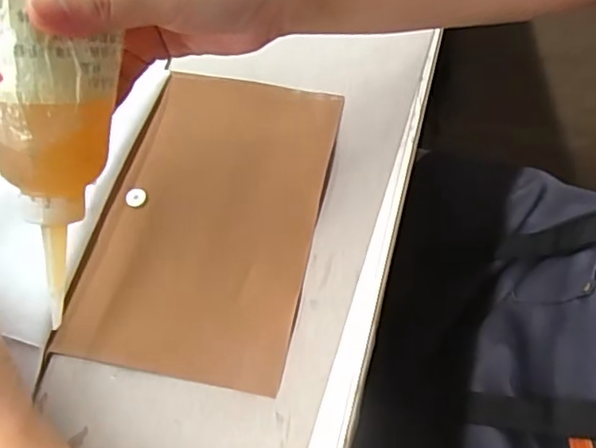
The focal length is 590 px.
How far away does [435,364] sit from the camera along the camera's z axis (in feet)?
1.648

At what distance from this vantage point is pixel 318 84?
402 millimetres

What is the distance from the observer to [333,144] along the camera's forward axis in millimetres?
385

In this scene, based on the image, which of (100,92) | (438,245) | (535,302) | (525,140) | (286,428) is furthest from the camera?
(525,140)

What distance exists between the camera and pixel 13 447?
255mm

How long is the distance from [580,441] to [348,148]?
0.236 meters

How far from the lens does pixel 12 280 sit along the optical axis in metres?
0.335

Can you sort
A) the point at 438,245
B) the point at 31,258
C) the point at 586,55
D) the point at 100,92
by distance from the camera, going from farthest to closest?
the point at 586,55 → the point at 438,245 → the point at 31,258 → the point at 100,92

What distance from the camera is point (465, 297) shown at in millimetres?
527

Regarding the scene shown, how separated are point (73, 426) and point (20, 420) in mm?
46

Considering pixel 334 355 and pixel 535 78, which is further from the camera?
pixel 535 78

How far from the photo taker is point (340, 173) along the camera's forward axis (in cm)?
37.8

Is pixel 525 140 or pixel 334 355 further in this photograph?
pixel 525 140

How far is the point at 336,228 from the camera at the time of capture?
35.7 centimetres

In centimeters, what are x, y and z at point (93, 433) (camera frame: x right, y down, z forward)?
(-10.6, 10.8, 30.4)

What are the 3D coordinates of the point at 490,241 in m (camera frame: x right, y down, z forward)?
(0.179, 0.017, 0.545)

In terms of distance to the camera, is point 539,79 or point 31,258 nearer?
point 31,258

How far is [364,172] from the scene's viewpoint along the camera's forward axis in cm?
37.8

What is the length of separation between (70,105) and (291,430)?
19.0 centimetres

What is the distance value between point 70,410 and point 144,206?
0.125 meters

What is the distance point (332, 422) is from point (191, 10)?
215 mm

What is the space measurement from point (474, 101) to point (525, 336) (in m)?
0.422

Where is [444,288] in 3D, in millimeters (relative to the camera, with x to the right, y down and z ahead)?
(133, 59, 535)
